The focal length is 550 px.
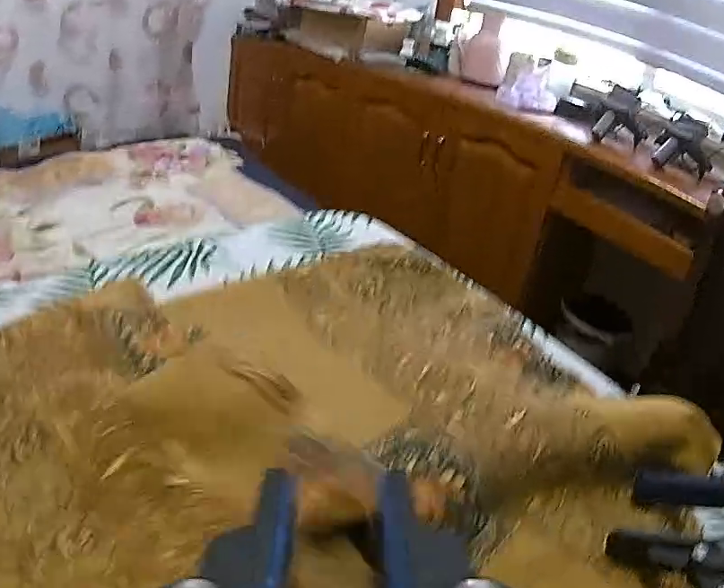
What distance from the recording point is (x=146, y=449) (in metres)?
0.229

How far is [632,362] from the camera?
156.6cm

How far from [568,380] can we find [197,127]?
2.197m

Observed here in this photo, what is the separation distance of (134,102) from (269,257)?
1.882 meters

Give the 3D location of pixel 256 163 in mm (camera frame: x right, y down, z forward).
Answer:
(-285, -358, 1457)

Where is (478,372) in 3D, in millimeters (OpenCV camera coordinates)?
(69, 45, 319)

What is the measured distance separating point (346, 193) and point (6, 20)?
1423mm

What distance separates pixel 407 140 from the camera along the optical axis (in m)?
1.632

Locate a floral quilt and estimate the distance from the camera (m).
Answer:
(32, 224), 1.014 m

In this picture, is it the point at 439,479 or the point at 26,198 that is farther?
the point at 26,198

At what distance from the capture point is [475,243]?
1551 millimetres

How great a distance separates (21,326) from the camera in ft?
0.945

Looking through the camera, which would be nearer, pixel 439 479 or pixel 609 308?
pixel 439 479

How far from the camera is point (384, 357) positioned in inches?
13.21

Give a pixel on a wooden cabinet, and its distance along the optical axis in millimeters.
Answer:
(436, 144), 1556 millimeters

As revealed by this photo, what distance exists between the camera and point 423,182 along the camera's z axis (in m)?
1.634

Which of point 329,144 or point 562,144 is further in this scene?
point 329,144

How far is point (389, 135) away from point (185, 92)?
975 millimetres

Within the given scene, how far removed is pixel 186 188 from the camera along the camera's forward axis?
1.253m
